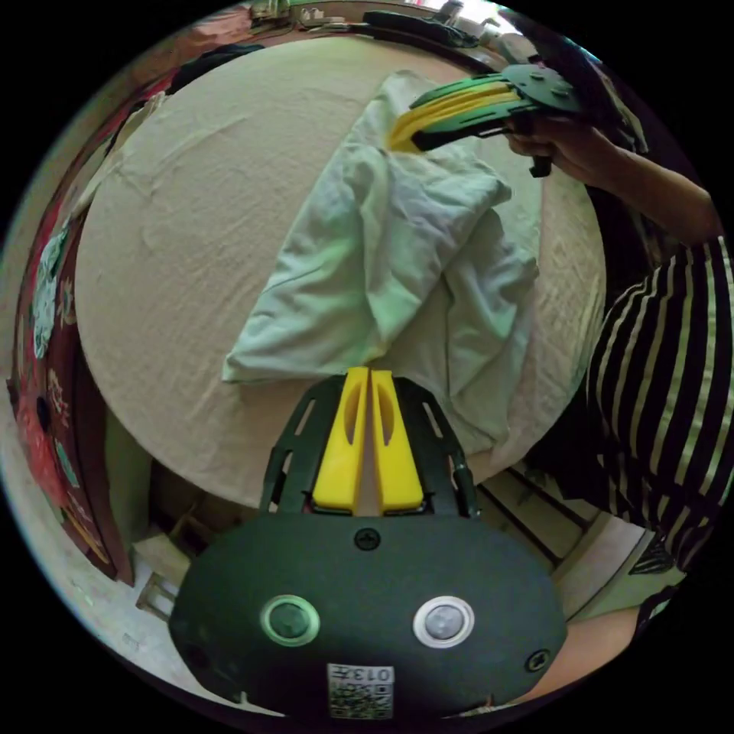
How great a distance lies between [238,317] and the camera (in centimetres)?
14.6

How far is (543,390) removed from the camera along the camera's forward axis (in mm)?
206

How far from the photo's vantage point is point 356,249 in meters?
0.150

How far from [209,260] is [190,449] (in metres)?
0.172

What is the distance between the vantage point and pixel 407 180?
141mm

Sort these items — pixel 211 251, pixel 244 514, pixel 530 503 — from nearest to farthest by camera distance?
pixel 211 251 → pixel 530 503 → pixel 244 514

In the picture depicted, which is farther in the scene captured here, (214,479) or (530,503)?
(530,503)

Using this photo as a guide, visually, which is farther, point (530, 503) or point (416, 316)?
point (530, 503)

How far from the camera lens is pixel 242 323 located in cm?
14.8

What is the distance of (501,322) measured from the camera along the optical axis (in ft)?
0.537

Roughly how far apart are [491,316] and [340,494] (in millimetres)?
172

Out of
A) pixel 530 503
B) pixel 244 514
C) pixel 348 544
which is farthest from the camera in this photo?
pixel 244 514

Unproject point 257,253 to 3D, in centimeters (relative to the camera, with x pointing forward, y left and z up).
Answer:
(14.1, 9.1, 9.4)

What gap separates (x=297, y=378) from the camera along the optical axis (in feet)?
0.532

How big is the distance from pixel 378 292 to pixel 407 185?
10.4 centimetres

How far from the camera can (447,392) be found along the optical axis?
7.10 inches

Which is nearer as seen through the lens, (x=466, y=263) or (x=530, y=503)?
(x=466, y=263)

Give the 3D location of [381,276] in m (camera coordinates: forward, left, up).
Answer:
(0.147, -0.007, 0.070)

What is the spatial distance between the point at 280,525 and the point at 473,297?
0.186 m

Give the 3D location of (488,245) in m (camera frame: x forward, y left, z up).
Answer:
(0.164, -0.109, 0.119)

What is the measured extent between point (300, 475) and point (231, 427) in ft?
0.440

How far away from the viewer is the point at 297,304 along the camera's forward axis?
0.458ft

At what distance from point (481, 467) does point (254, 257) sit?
11.54 inches
